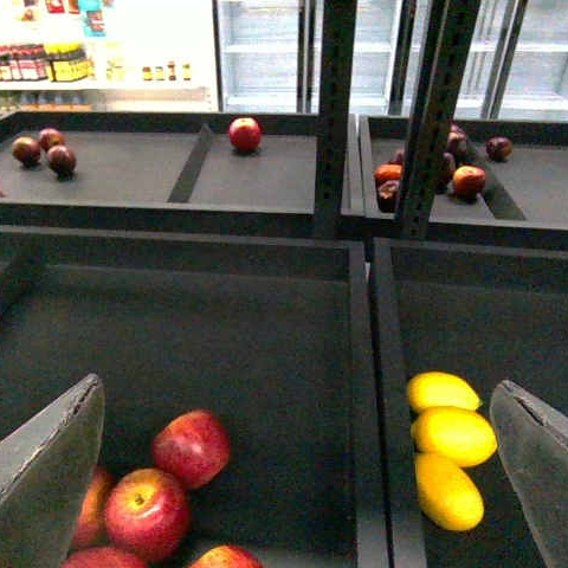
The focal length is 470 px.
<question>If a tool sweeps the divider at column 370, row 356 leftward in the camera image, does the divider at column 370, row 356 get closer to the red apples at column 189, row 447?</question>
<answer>Yes</answer>
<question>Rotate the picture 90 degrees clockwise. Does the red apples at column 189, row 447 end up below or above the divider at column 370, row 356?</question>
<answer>Above</answer>
